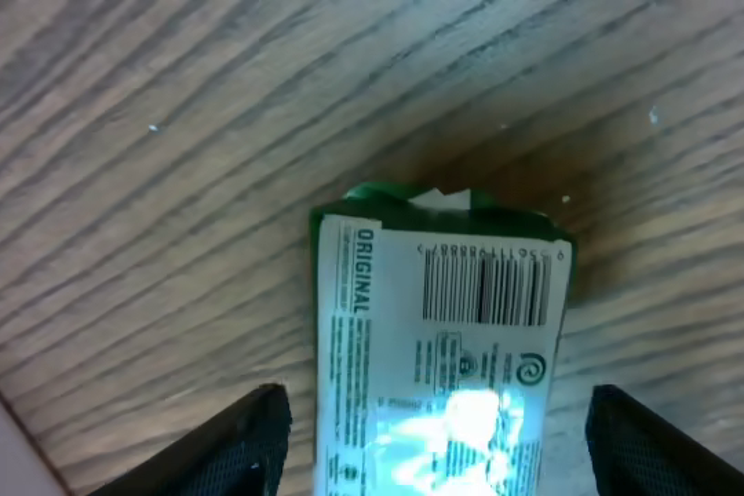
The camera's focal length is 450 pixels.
As shown by the wrist cam, the gripper reaches the small green-and-white packet at <436, 350> in aim by moving up.
Centering the tool tip on the small green-and-white packet at <436, 350> calls for a sideways translation of 1 millimetre to the right.
